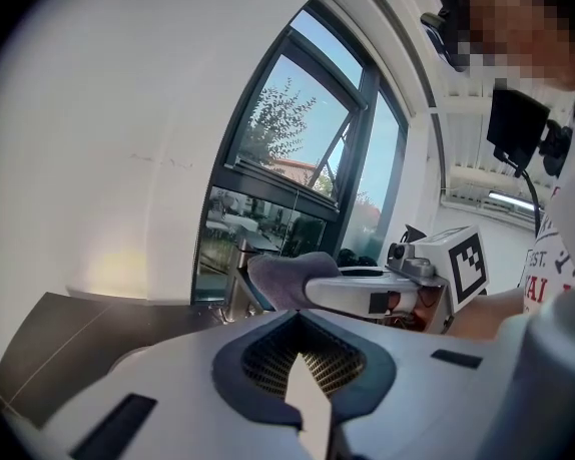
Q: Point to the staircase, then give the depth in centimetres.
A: The camera can't see the staircase from here.
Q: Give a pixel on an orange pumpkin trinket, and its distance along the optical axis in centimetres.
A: This photo doesn't show any orange pumpkin trinket.
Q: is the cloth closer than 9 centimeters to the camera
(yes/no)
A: No.
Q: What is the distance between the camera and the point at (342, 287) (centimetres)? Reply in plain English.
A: From where the picture was taken, the point at (342, 287) is about 12.4 centimeters away.
